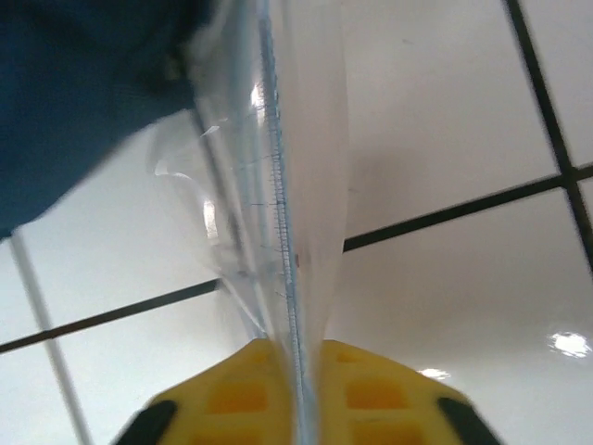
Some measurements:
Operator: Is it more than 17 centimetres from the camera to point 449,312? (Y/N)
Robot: N
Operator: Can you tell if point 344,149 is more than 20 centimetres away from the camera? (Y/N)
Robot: N
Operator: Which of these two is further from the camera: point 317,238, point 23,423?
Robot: Point 23,423
